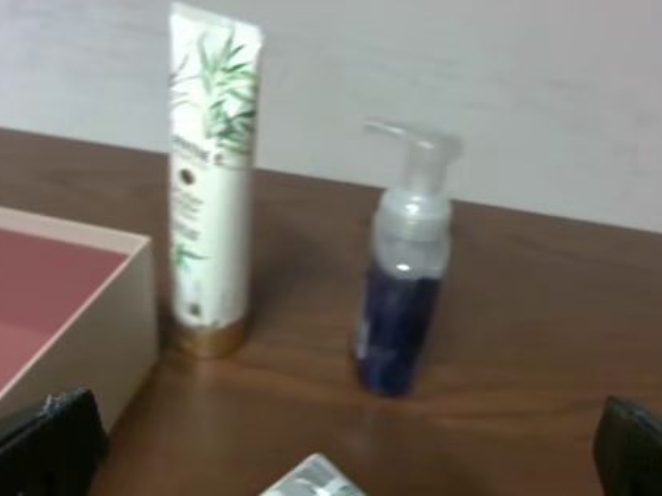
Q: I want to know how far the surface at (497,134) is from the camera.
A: Close to 561 millimeters.
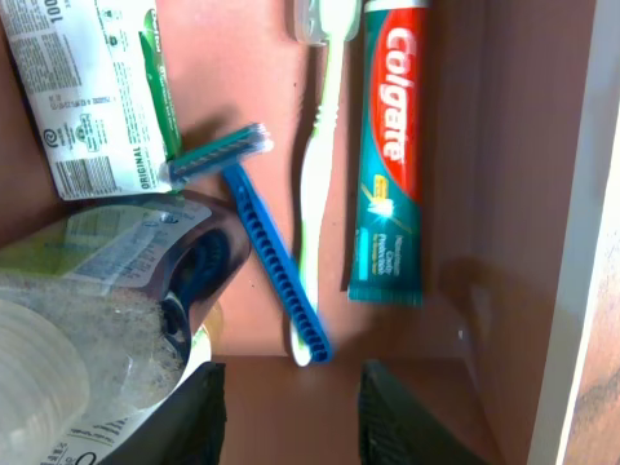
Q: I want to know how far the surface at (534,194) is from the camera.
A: Close to 129 millimeters.
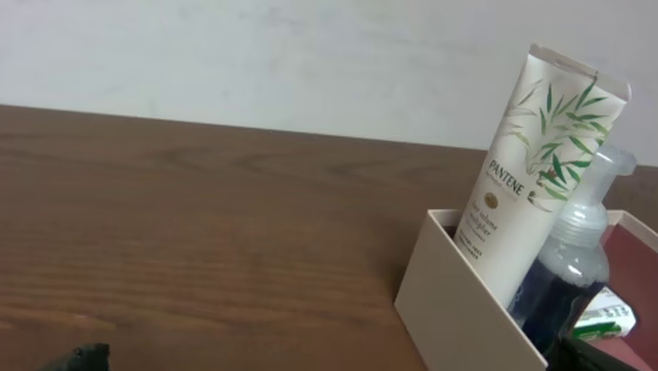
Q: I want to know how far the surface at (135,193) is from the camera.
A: Close to 434 millimeters.
